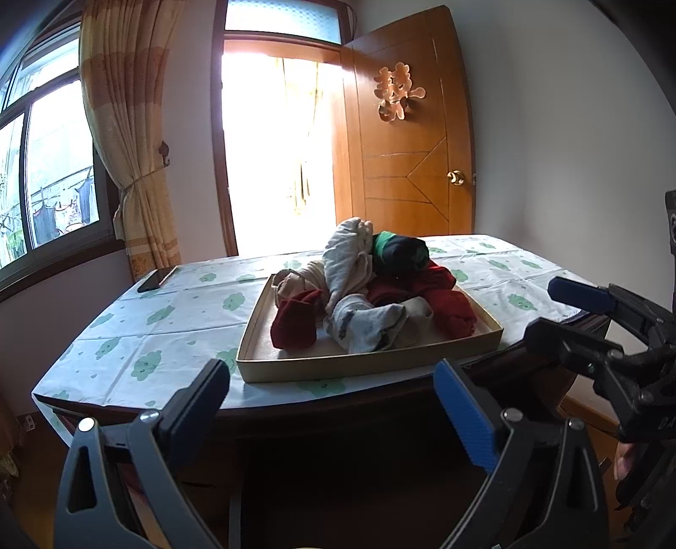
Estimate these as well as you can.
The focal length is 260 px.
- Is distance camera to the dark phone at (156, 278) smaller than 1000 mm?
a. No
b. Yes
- b
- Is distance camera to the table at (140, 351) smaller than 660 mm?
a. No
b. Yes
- b
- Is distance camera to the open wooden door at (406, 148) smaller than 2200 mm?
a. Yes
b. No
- a
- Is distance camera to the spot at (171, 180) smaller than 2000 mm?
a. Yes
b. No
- a
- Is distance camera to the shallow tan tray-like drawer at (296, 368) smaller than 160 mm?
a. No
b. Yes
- a
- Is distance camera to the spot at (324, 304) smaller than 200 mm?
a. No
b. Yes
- a
